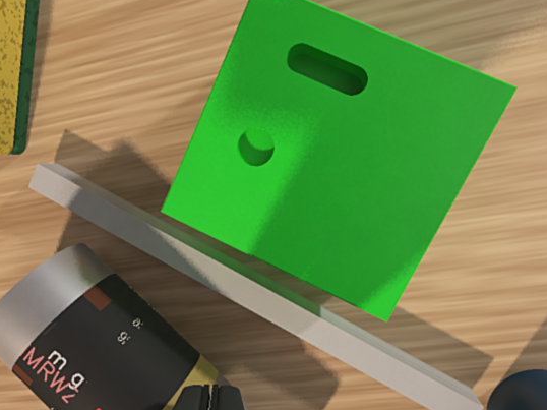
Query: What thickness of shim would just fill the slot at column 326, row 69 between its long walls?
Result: 0.7 centimetres
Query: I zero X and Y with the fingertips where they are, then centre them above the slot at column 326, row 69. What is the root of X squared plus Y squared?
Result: 8.6 centimetres
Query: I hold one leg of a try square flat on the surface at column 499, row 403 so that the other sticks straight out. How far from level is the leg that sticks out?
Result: 5°
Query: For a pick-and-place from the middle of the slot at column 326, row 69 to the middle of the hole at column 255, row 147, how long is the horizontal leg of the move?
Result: 2.4 centimetres
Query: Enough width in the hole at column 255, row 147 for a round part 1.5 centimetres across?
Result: no
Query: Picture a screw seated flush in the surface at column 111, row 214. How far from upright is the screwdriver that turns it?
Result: 0°
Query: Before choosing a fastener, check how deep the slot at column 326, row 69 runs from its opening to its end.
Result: 1.0 centimetres
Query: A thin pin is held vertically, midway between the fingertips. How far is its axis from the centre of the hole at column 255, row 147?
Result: 6.5 centimetres
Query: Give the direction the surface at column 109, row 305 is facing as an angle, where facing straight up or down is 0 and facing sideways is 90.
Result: 67°
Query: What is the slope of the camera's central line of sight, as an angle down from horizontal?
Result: 82°
